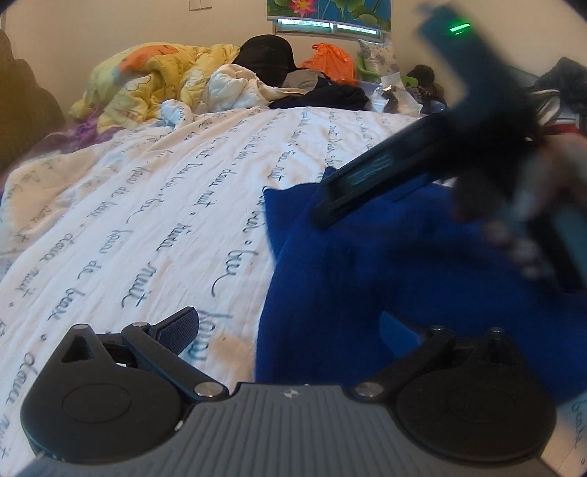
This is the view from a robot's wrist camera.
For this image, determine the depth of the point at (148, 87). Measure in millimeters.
About 640 millimeters.
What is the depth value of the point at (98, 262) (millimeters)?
About 204 millimeters.
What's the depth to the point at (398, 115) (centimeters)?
About 64.5 centimeters.
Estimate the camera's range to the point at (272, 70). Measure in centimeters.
About 83.9 centimeters.
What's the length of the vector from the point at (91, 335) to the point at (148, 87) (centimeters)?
About 83.7 centimeters.
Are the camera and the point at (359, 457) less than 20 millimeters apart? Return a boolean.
False
